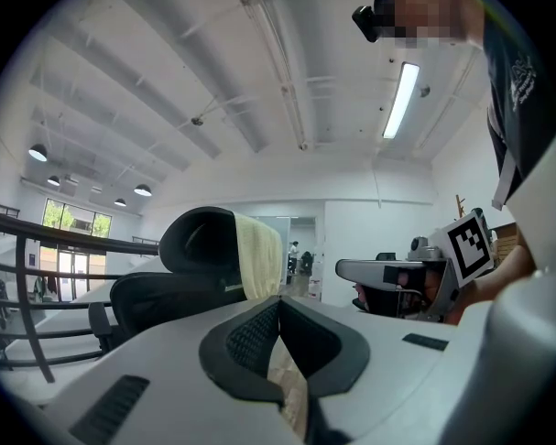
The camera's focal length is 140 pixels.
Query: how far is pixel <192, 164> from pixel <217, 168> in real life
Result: The distance is about 4.2 ft.
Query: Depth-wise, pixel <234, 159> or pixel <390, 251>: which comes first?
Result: Closer: pixel <390, 251>
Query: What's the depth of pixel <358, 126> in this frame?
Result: Estimated at 7.2 ft.
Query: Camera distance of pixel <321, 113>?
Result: About 6.8 ft.
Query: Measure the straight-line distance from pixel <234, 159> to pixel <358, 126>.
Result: Roughly 10.3 ft.
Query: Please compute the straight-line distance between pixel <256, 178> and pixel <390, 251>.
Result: 10.8 ft or so.
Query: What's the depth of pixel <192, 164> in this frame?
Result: Maybe 13.4 ft.
